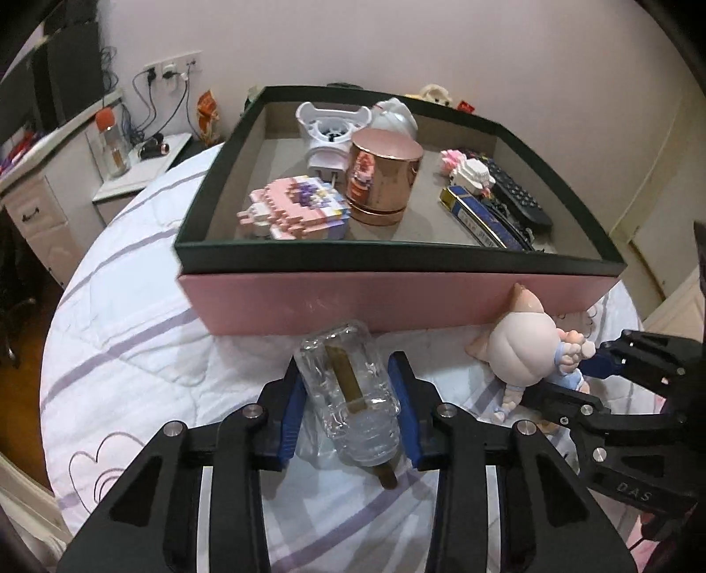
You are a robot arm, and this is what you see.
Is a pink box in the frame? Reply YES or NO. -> YES
